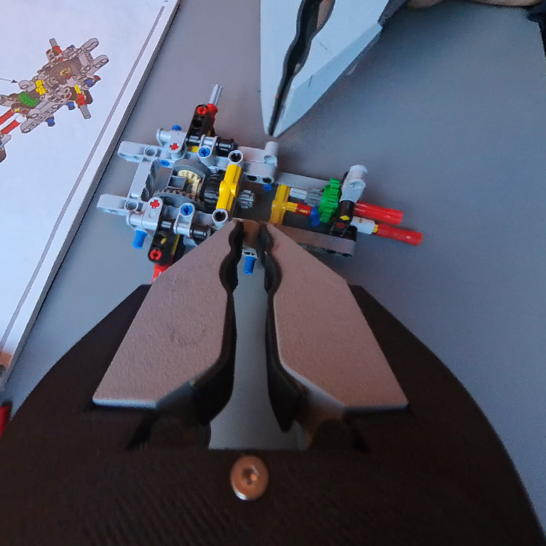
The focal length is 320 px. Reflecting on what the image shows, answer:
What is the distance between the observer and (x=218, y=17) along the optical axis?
0.217 m

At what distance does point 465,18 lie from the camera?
0.238 m

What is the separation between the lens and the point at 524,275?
7.28 inches

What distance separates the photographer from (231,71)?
205mm

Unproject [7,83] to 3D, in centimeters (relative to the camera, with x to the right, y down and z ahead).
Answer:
(-16.5, -11.8, 18.0)

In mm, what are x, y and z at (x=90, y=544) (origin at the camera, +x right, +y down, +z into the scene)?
(-25, 36, 44)

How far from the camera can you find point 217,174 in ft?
0.521

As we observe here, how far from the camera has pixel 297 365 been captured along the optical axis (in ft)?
0.241

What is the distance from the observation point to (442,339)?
0.170 meters

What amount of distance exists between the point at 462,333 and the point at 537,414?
0.154ft

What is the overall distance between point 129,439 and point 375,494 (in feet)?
0.139

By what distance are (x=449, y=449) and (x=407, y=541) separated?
0.79 inches

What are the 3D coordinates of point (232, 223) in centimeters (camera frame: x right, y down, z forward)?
(-1.7, -2.0, 12.4)

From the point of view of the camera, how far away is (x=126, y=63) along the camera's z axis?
193mm

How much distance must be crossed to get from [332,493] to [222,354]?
0.114ft

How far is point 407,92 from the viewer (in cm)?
21.3

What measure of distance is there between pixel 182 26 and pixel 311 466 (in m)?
0.270
